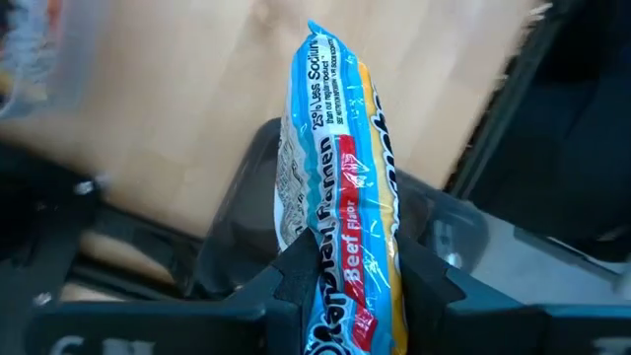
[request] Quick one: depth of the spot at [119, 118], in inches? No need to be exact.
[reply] Roughly 11 inches.
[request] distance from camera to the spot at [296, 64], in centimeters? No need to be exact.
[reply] Roughly 11 centimeters.
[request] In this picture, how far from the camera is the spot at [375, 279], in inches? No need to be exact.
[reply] Roughly 3 inches.
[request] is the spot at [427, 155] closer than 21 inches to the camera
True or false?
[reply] True.
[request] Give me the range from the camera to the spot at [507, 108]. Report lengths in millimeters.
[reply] Roughly 317 millimeters.
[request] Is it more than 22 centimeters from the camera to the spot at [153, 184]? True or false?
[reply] True.
